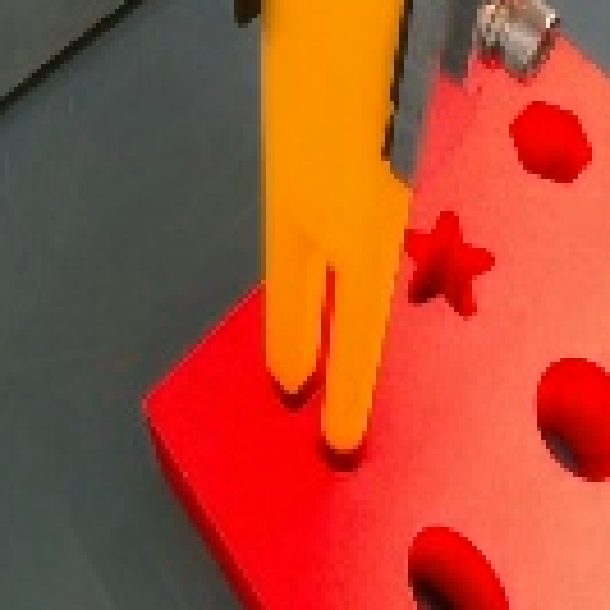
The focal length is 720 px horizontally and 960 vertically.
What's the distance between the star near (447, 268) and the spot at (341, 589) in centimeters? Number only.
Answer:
11.5
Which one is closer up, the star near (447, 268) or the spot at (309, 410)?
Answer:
spot at (309, 410)
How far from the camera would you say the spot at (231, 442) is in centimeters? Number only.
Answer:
25.4
